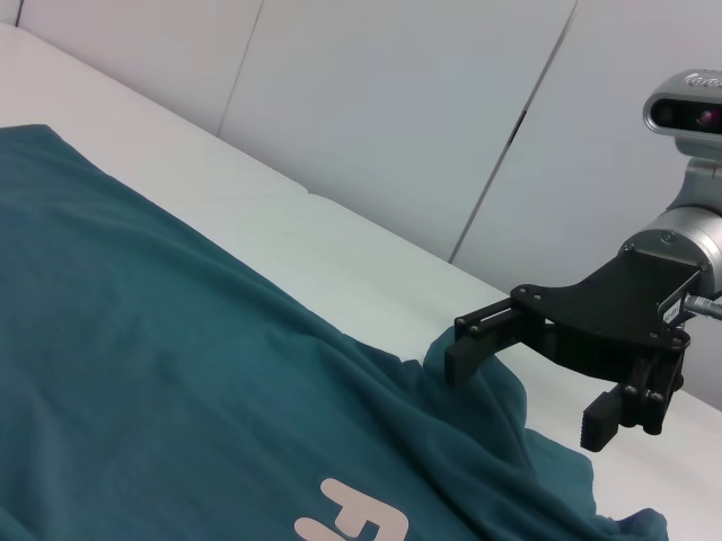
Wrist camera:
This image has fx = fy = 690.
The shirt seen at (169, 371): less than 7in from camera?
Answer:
No.
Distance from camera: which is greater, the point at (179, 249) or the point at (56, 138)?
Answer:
The point at (56, 138).
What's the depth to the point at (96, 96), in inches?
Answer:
35.3in.
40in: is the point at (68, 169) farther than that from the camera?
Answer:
No.
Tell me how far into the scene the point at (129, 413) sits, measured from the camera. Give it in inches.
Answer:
13.2in.
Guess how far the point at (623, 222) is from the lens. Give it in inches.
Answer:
31.6in.
